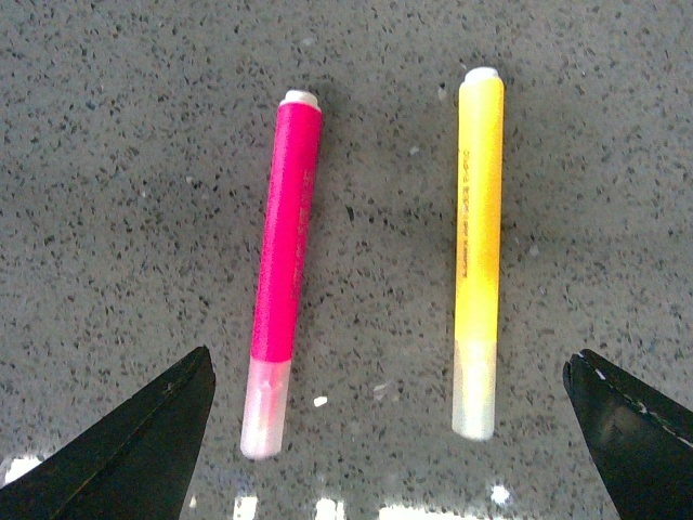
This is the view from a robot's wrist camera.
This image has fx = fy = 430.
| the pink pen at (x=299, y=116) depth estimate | 14.9 centimetres. |
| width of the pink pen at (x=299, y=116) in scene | 1.5 centimetres. |
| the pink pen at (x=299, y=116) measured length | 13.3 centimetres. |
